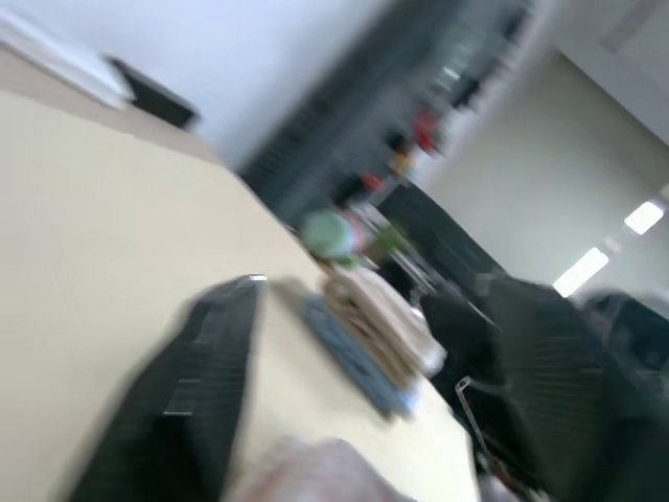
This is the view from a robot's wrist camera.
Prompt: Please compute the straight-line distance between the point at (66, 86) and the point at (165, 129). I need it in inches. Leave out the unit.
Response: 7.9

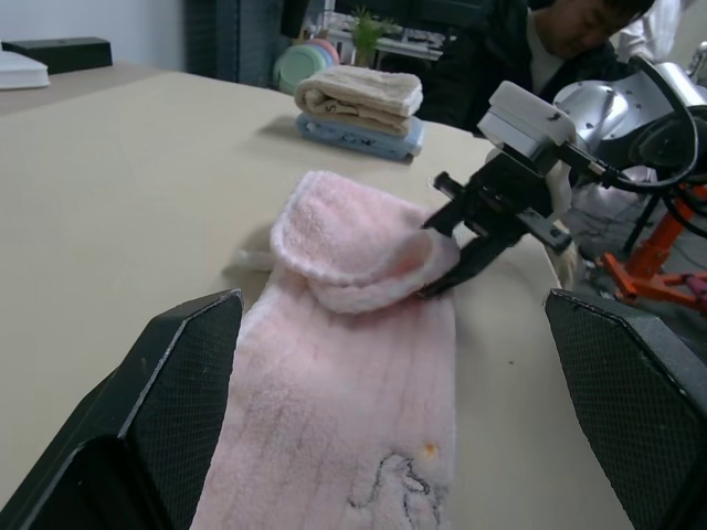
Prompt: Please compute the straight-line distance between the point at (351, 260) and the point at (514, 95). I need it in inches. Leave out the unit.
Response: 5.6

